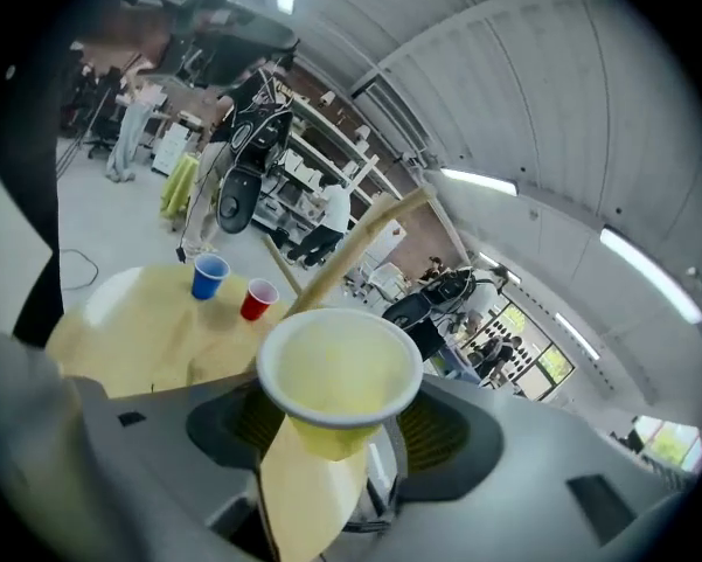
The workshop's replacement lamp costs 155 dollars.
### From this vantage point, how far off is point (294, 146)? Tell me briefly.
Depth: 2.38 meters.

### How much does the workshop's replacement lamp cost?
The replacement lamp costs 155 dollars.

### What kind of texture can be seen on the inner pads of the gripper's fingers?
The inner pads have a ridged texture of fine lines.

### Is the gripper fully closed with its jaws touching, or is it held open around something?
It is held partly open around an object between its jaws.

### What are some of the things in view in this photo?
Cups, a table, robot arms, shelves, people, ceiling lights, windows

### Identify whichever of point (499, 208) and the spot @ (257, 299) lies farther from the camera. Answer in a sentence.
I think point (499, 208).

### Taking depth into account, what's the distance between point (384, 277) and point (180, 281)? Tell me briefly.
3.23 meters

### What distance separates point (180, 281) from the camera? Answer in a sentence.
Point (180, 281) sits about 0.29 meters away.

